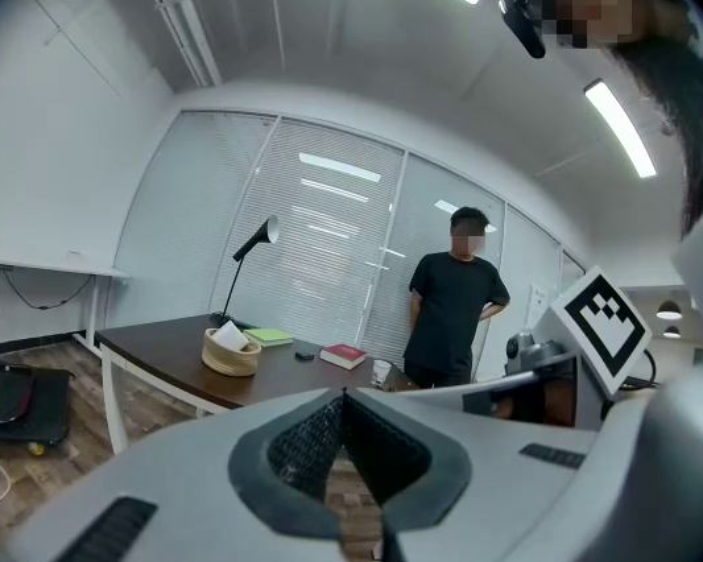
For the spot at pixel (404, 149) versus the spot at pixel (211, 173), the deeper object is the spot at pixel (404, 149).
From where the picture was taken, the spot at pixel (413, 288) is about 1.28 m away.
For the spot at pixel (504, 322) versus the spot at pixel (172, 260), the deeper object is the spot at pixel (504, 322).
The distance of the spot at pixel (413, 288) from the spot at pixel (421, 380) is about 0.59 m.
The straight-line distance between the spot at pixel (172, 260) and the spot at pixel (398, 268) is 1.69 m.
